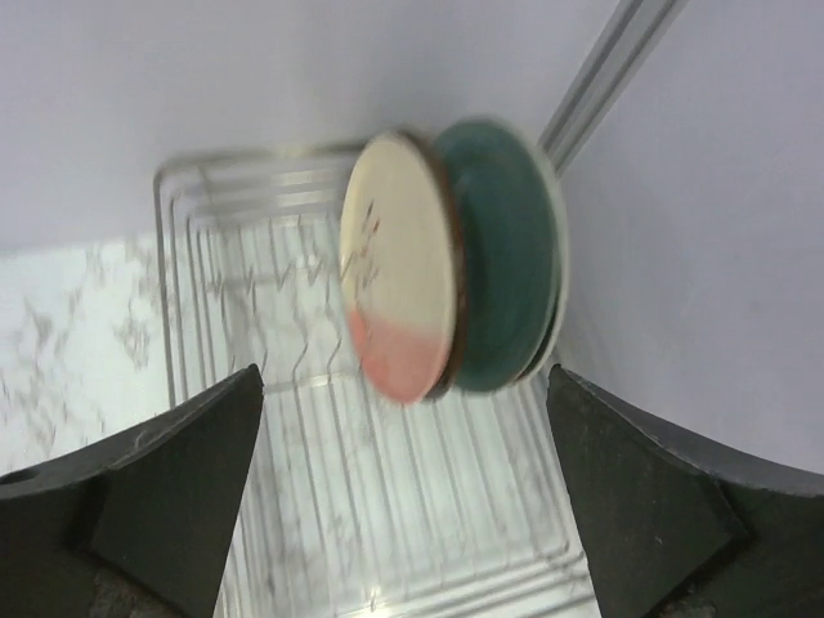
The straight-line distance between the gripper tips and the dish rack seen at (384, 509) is 343mm.
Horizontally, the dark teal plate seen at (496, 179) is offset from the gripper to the right.
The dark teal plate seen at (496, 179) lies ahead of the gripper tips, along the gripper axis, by 241mm.
